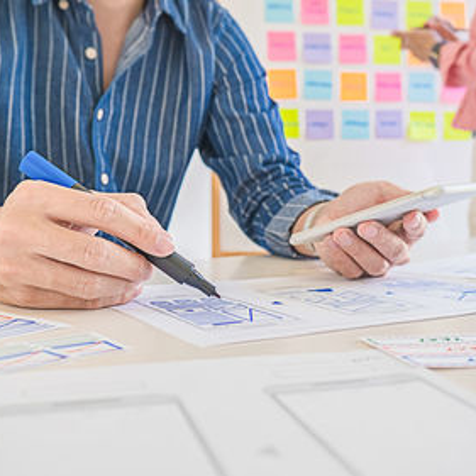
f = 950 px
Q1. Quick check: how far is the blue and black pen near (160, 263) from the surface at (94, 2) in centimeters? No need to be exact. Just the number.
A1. 41

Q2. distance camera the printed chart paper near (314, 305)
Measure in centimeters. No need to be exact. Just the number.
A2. 58

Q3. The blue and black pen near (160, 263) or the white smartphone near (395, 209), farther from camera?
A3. white smartphone

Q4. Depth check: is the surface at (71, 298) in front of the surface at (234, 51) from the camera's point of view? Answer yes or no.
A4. Yes

